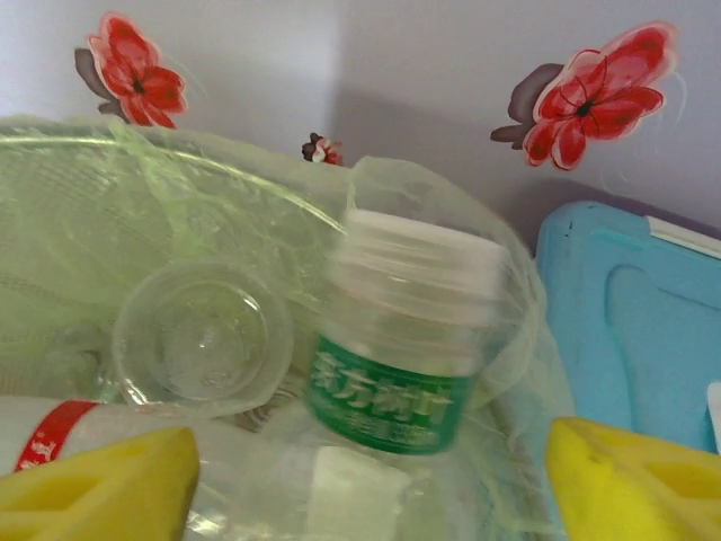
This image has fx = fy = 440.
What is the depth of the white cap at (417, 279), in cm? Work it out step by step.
Actual size ~ 2.6 cm
Endpoints: (409, 312), (431, 224)
Size in the image = sqrt((431 - 409)**2 + (312 - 224)**2) = 91 px
Depth = focal length * actual size / size in the image = 440 * 2.6 / 91 = 12.6 cm
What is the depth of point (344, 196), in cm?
13.8
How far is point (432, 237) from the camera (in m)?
0.124
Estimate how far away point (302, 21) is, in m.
0.273
